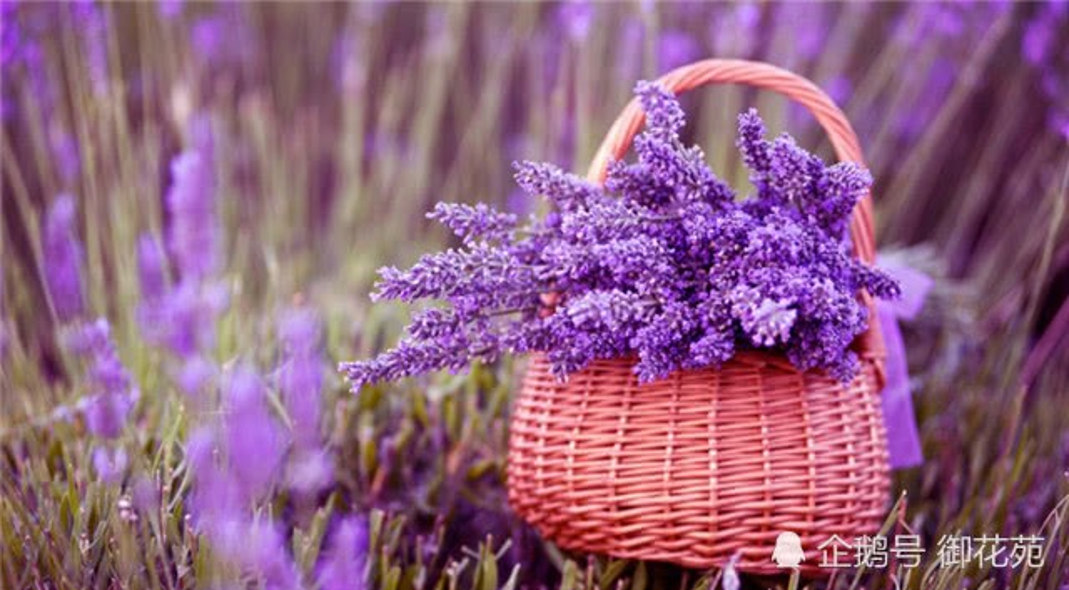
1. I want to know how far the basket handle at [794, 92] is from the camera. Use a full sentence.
The estimated depth of the basket handle at [794, 92] from the camera is 85.3cm.
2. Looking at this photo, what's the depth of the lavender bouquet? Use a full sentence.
Seen from the camera, the lavender bouquet lies at a depth of 78.0cm.
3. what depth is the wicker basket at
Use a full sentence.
The wicker basket appears at a camera distance of 81.0cm.
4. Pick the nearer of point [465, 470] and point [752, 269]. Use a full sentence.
In this photo, of point [465, 470] and point [752, 269], the one closer to the camera is point [752, 269].
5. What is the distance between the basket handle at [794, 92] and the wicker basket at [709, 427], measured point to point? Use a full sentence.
The vector from the basket handle at [794, 92] to the wicker basket at [709, 427] has a length of 19.1cm.
